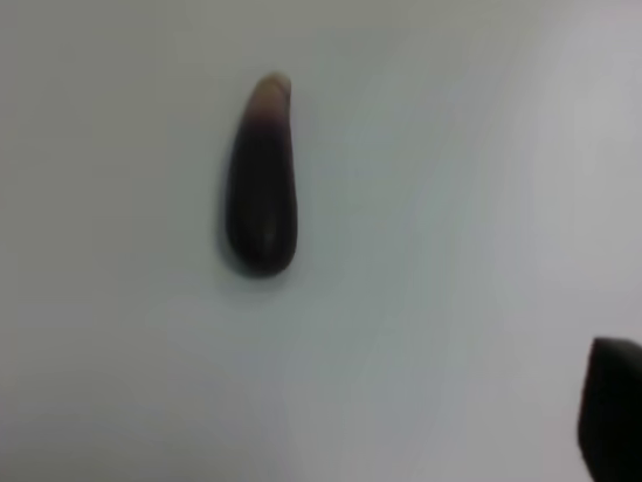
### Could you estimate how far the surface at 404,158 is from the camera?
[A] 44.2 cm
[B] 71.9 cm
A

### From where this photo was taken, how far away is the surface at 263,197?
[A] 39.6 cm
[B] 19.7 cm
A

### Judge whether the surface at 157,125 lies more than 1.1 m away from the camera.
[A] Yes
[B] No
B

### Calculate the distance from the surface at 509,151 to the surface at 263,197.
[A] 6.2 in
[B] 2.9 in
A

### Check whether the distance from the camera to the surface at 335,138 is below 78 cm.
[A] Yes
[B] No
A

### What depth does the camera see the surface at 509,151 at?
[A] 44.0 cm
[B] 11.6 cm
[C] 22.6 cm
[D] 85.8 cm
A

